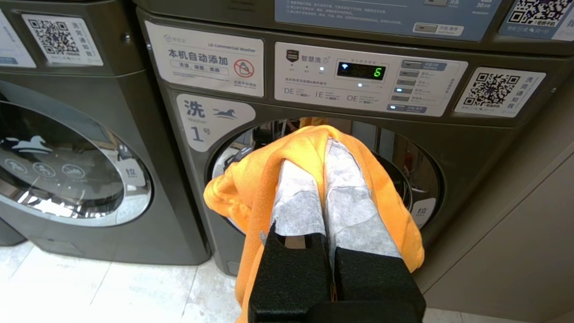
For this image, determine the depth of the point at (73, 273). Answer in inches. around 47.4 inches
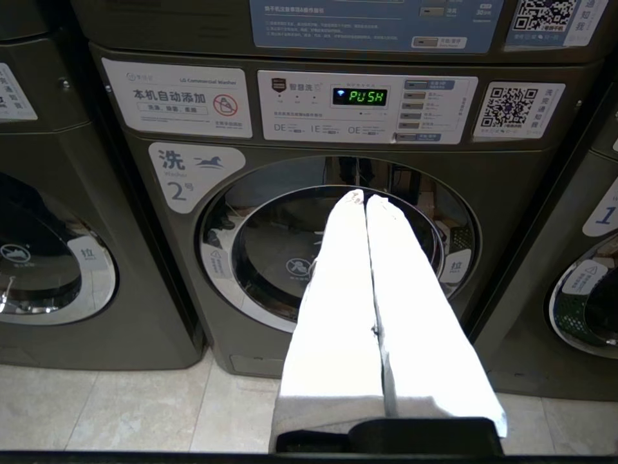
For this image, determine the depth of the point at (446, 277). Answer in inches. around 33.4 inches
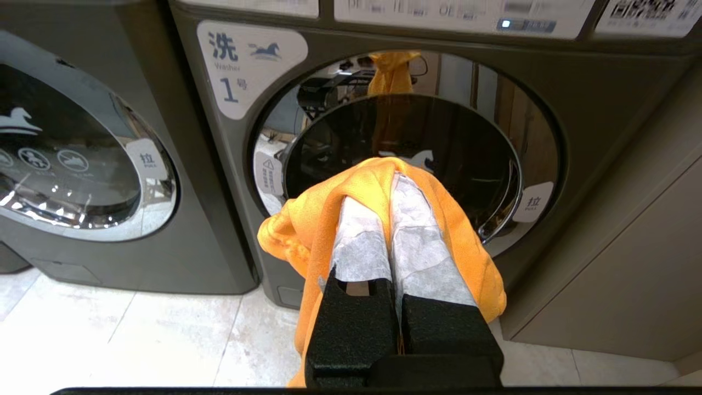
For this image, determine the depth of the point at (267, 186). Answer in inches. around 26.3 inches
